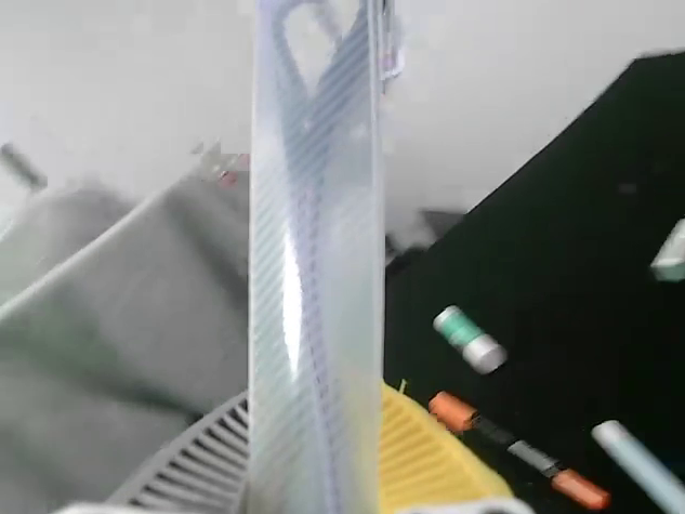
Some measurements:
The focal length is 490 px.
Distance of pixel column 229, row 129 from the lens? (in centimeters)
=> Depth: 177.4 centimeters.
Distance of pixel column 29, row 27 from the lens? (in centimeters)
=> Depth: 147.8 centimeters.
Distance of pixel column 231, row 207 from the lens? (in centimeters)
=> Depth: 72.0 centimeters.
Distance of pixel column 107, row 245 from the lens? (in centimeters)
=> Depth: 62.2 centimeters.
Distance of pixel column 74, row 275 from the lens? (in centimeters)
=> Depth: 59.9 centimeters.
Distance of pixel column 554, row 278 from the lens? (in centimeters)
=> Depth: 45.8 centimeters.
